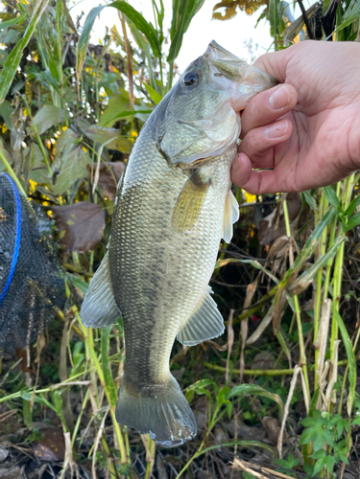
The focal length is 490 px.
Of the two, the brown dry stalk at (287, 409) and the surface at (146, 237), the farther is the brown dry stalk at (287, 409).
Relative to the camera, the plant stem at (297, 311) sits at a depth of 24.4 inches.
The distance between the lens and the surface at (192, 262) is 17.9 inches.
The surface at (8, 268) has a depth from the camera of 22.8 inches.
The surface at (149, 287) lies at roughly 18.0 inches from the camera.
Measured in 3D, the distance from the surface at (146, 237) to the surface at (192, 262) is 1.9 inches.
